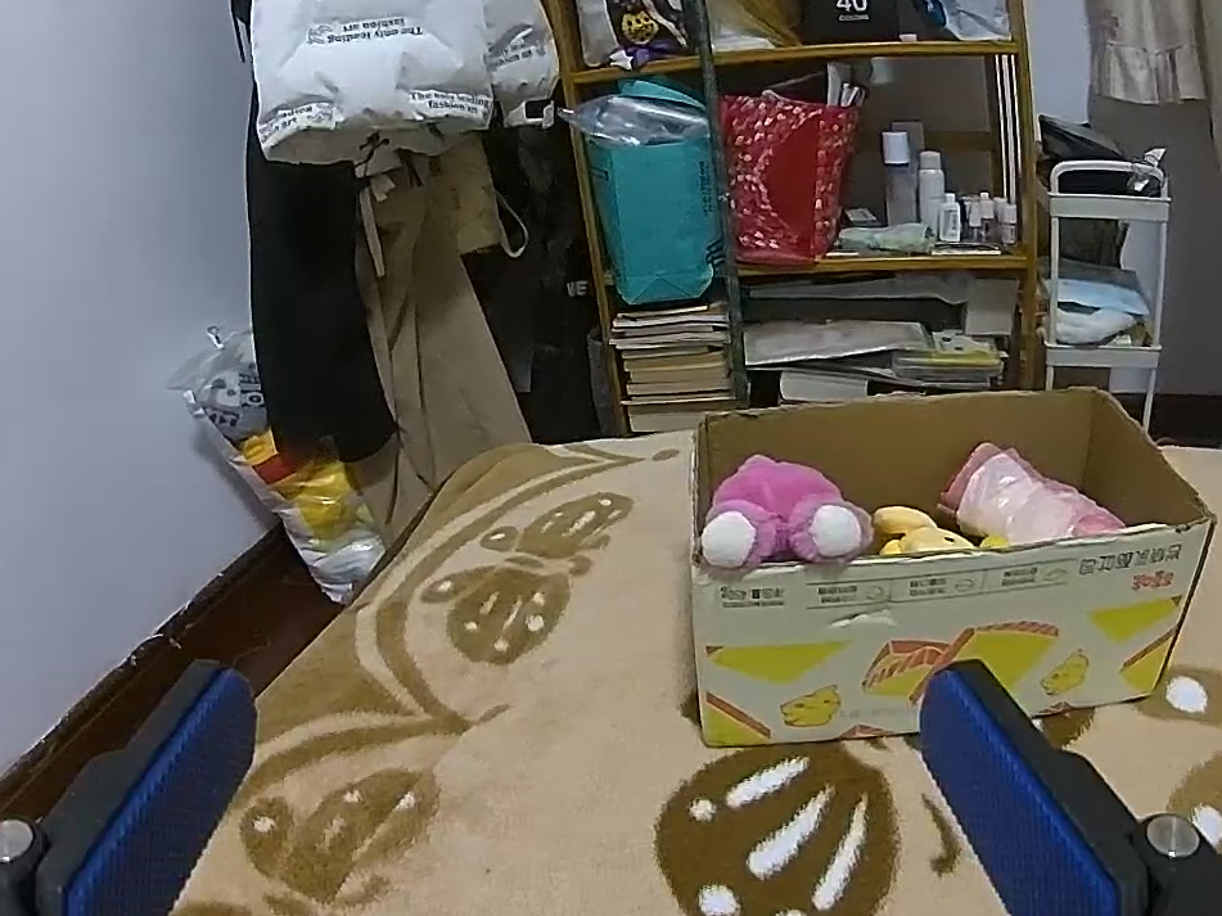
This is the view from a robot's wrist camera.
Prompt: If y grows downward from the top of the photo, does the bright pink plush toy @ 775,508 have a bigger y than the white cart @ 1067,206?
Response: yes

Prompt: If I pad the canvas so the white cart @ 1067,206 ends up centred, which side needs the extra padding, right or left?
Response: right

Prompt: In the camera image, is it false that the bright pink plush toy @ 775,508 isn't on the white cart @ 1067,206's right?
Response: no

Prompt: A person stands in front of the camera, facing it. Which of their hands, right or left, is nearer to the cardboard box @ 803,653?
Response: left

